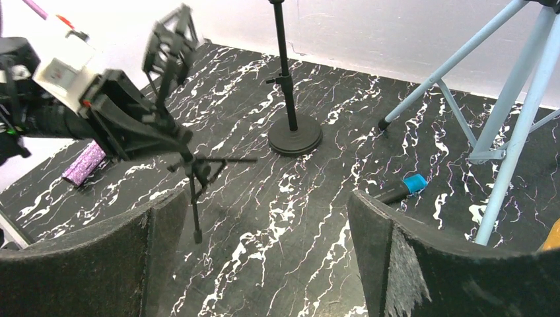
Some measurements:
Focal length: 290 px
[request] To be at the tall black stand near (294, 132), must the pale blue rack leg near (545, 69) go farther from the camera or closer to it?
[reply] farther
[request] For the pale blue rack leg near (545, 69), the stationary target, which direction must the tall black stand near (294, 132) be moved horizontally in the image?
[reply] right
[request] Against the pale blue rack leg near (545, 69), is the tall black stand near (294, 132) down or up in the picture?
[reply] down
